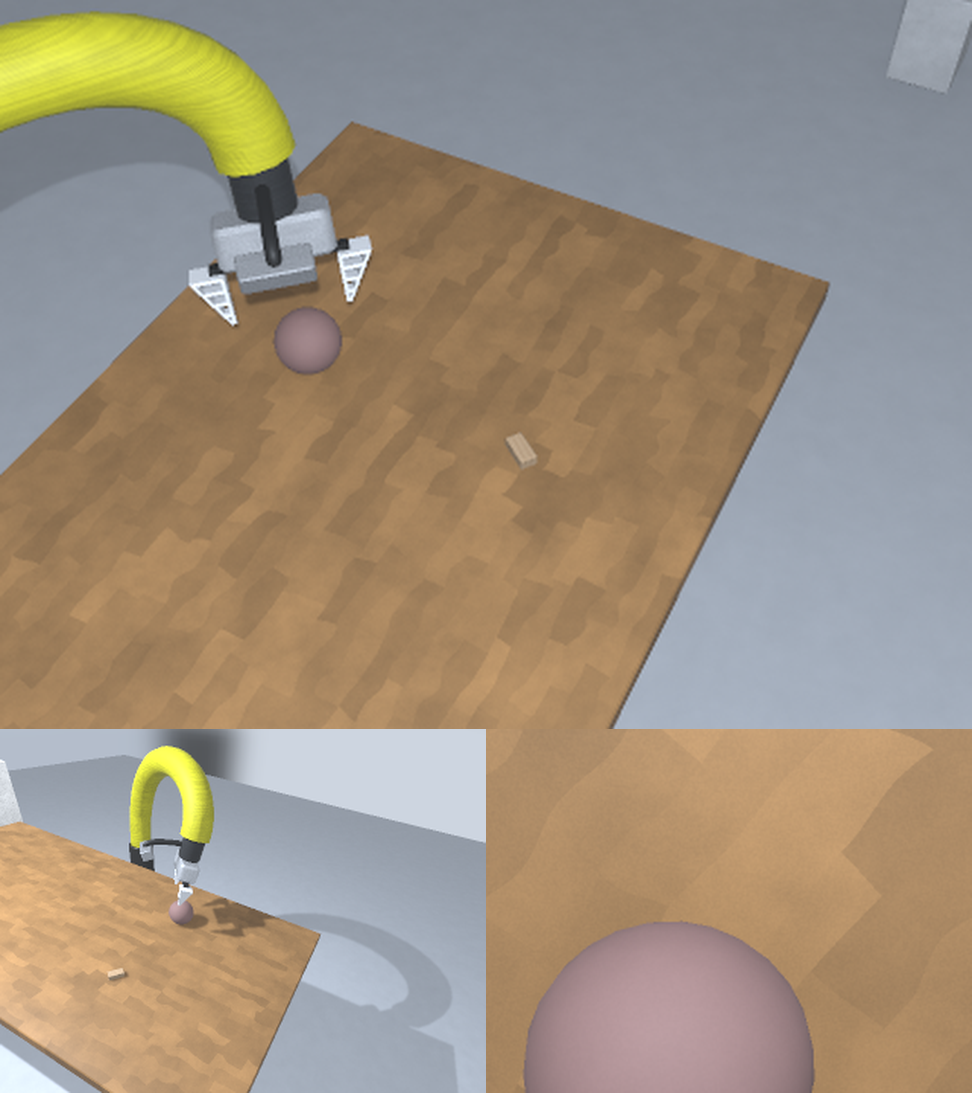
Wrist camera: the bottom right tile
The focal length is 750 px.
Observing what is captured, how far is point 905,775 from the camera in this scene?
0.630 feet

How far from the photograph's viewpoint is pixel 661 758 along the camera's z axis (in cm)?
19.2

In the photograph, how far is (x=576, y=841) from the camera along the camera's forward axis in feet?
0.647

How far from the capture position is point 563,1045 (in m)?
0.150

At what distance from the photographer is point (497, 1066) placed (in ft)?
0.698

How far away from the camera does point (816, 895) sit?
7.86 inches
